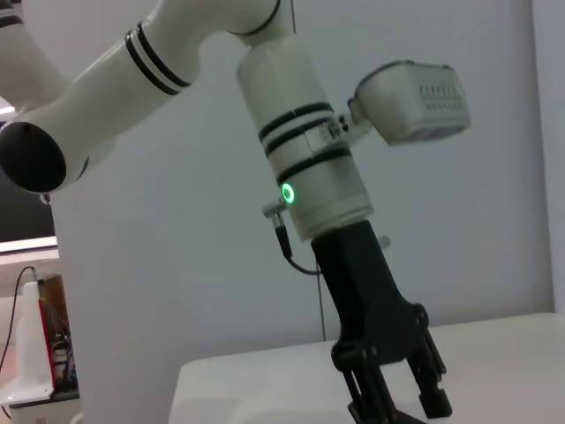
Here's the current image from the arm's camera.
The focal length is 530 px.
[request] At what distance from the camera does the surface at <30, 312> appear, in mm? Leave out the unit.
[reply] 2130
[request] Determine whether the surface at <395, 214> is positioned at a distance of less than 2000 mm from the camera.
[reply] yes
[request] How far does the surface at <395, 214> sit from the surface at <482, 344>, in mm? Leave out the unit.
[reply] 228
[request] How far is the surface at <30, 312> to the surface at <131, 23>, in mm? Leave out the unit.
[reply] 1707
